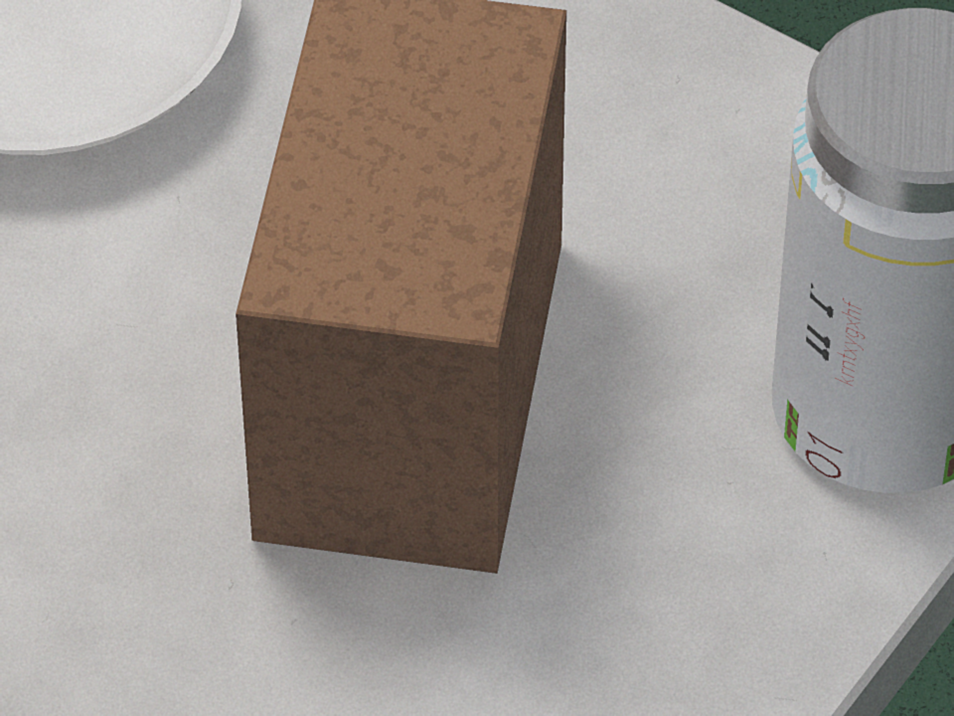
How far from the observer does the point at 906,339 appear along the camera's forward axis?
111.3 cm

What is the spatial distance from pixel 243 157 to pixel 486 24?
12.4 cm

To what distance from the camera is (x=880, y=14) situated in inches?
43.30

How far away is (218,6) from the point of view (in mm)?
1253

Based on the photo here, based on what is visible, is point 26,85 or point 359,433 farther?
point 26,85

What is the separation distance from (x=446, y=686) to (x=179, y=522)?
0.284ft

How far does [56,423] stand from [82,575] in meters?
0.05

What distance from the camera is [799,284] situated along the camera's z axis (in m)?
1.12

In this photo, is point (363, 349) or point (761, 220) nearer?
point (363, 349)

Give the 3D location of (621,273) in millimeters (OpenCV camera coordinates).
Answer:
(39, -23, 1217)

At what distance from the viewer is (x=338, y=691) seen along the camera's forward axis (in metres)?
1.13

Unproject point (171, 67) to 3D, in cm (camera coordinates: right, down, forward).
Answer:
(-8.6, -8.1, 125.3)

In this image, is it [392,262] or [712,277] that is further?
[712,277]

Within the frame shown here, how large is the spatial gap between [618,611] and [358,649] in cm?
6.8

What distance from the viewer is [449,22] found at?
114.3 centimetres

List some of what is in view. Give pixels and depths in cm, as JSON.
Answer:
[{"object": "box", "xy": [403, 278], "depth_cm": 109.2}]

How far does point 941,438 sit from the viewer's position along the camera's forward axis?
1.15 metres

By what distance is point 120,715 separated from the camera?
113.0cm
